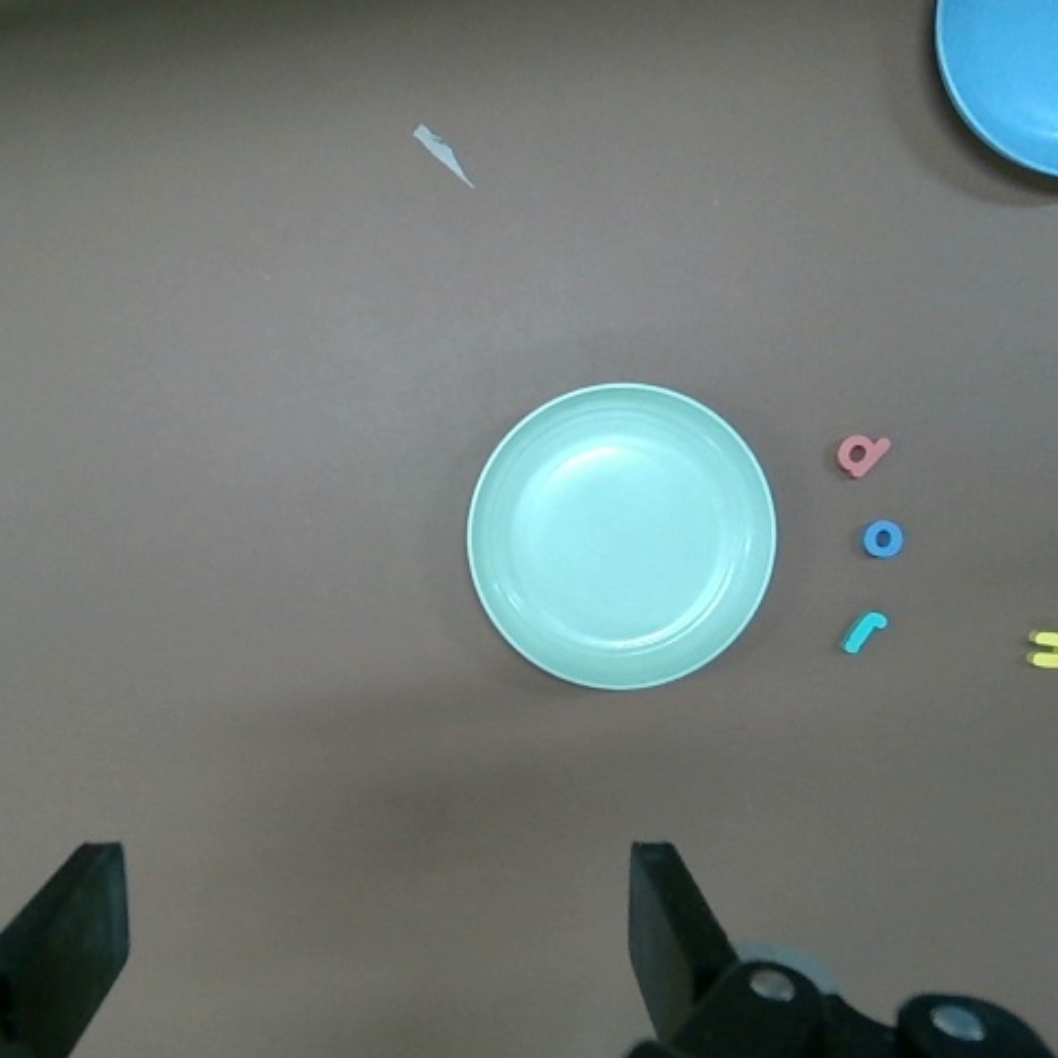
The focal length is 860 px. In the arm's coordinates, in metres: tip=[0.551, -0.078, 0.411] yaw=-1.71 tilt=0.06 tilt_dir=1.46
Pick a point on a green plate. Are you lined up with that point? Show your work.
Green plate: pixel (620, 523)
Where the gripper would land: (455, 575)
Gap right in the picture ~ 0.110 m
Gap up in the picture ~ 0.034 m
Picture right, in the arm's axes = (cos(yaw), sin(yaw)) = (cos(-1.71), sin(-1.71)) = (-0.139, -0.990)
Picture up, in the arm's axes = (-sin(yaw), cos(yaw)) = (0.990, -0.139)
Move = gap right * picture right + gap up * picture up = 0.110 * (-0.139, -0.990) + 0.034 * (0.990, -0.139) = (0.018, -0.114) m
Target = tip + move = (0.551, -0.078) + (0.018, -0.114) = (0.569, -0.192) m
Length of the move = sqrt(0.018**2 + (-0.114)**2) = 0.115 m
Lined up (within 0.02 m)? 0.115 >= 0.02, so no
